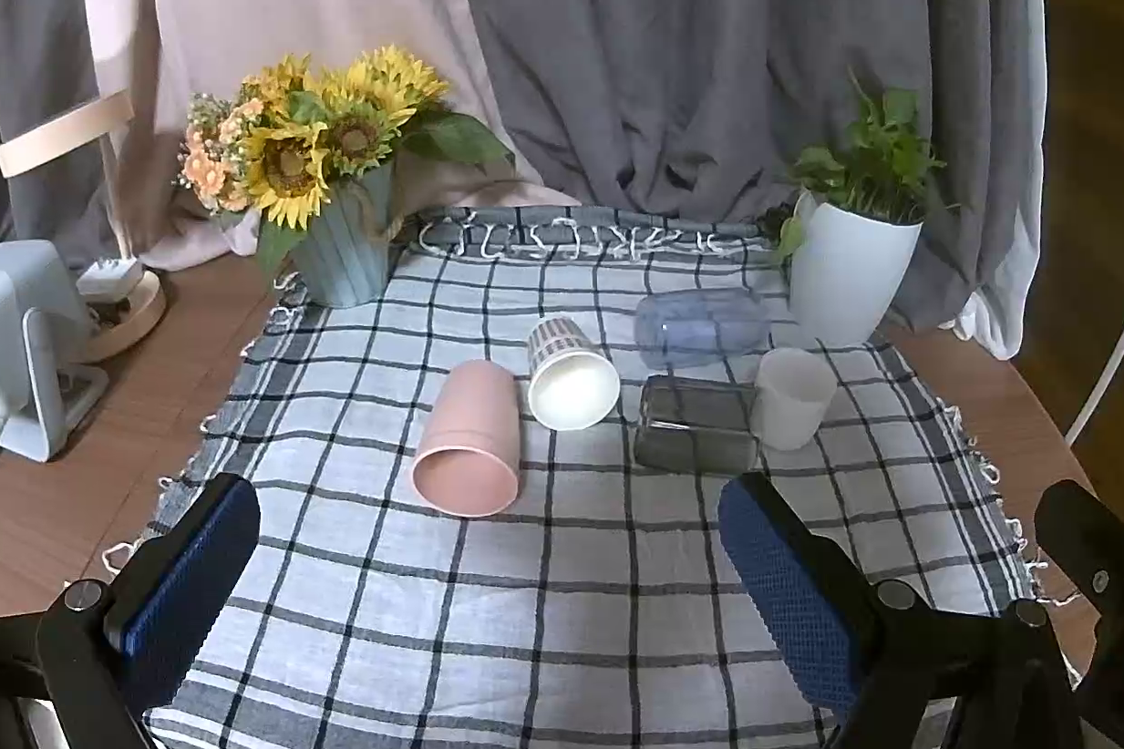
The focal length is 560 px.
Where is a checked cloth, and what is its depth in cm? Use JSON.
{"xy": [496, 611], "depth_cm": 32.6}
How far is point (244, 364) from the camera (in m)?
0.547
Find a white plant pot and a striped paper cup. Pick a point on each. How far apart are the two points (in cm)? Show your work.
White plant pot: pixel (847, 274), depth ≈ 47.8 cm
Striped paper cup: pixel (571, 374), depth ≈ 43.9 cm
Difference in the image plane ≈ 30.8 cm
Depth difference = 47.8 − 43.9 = 3.9 cm
Total distance = √(difference in the image plane² + depth difference²) = √(30.8² + 3.9²) = 31.0 cm
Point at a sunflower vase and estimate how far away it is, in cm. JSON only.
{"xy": [345, 247], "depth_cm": 57.7}
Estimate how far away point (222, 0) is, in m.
0.528
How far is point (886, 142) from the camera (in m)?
0.400
